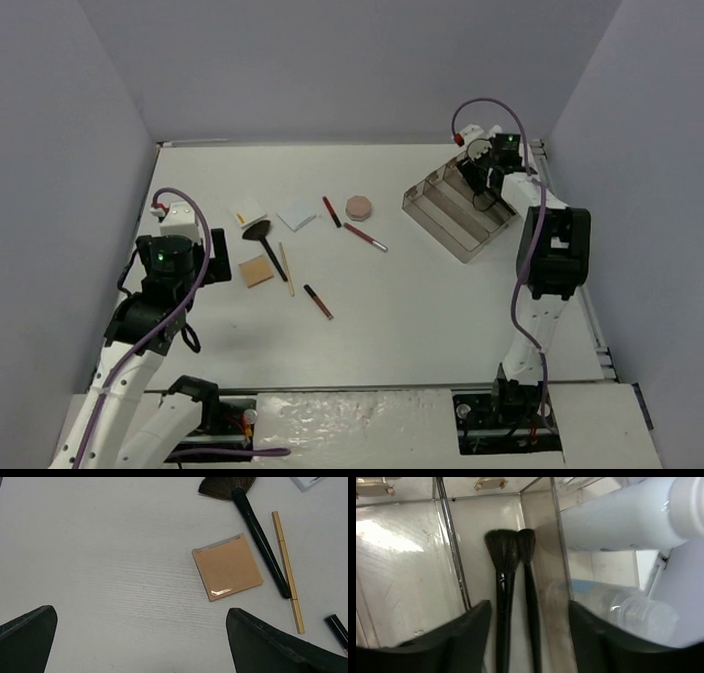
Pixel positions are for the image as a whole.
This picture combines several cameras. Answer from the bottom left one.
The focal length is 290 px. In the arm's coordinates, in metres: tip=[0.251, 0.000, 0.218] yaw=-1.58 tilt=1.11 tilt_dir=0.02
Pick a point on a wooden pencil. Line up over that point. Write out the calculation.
Wooden pencil: pixel (287, 570)
Spot straight below the gripper: (157, 633)
Error right in the picture ≈ 0.155 m
Error up in the picture ≈ 0.074 m
Picture right, in the arm's axes = (cos(yaw), sin(yaw)) = (cos(-1.58), sin(-1.58)) = (-0.009, -1.000)
Picture up, in the arm's axes = (-sin(yaw), cos(yaw)) = (1.000, -0.009)
Move = error right · picture right + error up · picture up = 0.155 · (-0.009, -1.000) + 0.074 · (1.000, -0.009) = (0.073, -0.156) m
New position = tip + move = (0.251, 0.000) + (0.073, -0.156) = (0.324, -0.156) m
Distance to move = √(0.073² + (-0.156)²) = 0.172 m
Lined up before moving (within 0.02 m)? 0.172 ≥ 0.02, so no
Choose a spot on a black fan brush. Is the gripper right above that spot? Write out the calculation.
Black fan brush: pixel (244, 508)
Spot straight below the gripper: (157, 633)
Error right in the picture ≈ 0.108 m
Error up in the picture ≈ 0.152 m
Picture right, in the arm's axes = (cos(yaw), sin(yaw)) = (cos(-1.58), sin(-1.58)) = (-0.009, -1.000)
Picture up, in the arm's axes = (-sin(yaw), cos(yaw)) = (1.000, -0.009)
Move = error right · picture right + error up · picture up = 0.108 · (-0.009, -1.000) + 0.152 · (1.000, -0.009) = (0.151, -0.109) m
New position = tip + move = (0.251, 0.000) + (0.151, -0.109) = (0.402, -0.109) m
Distance to move = √(0.151² + (-0.109)²) = 0.186 m
Lined up (within 0.02 m)? 0.186 ≥ 0.02, so no
